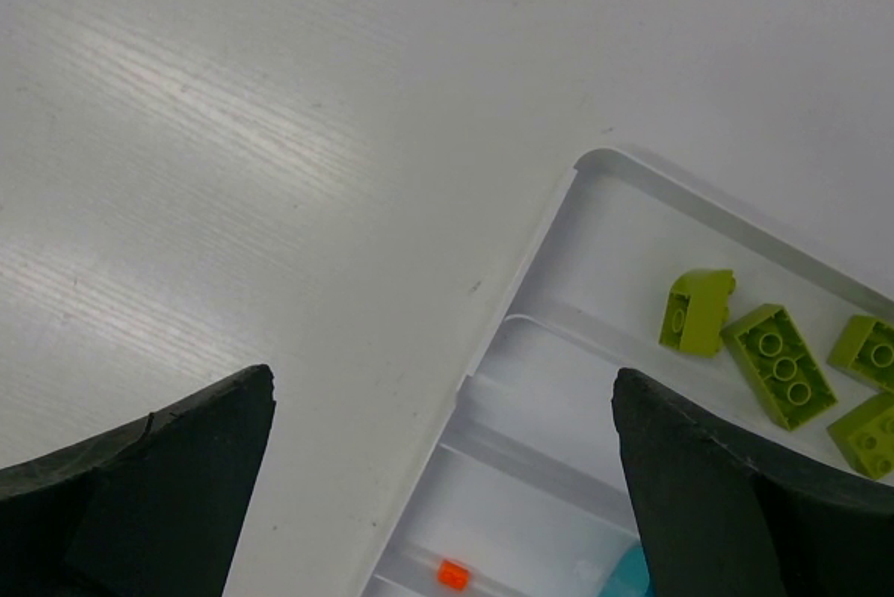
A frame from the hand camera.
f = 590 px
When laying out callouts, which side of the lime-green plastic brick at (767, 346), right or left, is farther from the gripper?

Right.

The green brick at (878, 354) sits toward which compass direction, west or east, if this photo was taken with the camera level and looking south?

West.

